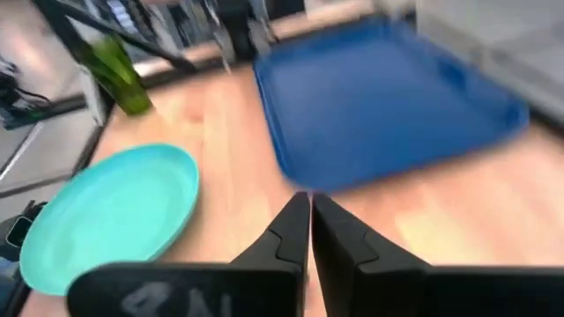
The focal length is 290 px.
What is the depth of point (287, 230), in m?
0.073
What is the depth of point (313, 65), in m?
0.627
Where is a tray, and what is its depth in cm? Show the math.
Position in the image: (381, 108)
Opposite edges: (269, 129), (473, 69)
Size in the image = sqrt((473 - 269)^2 + (129 - 69)^2) = 213 px
Physical size: about 36.0 cm
Distance = focal length * physical size / size in the image = 290 * 36.0 / 213 = 49.0 cm
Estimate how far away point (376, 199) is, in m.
0.349
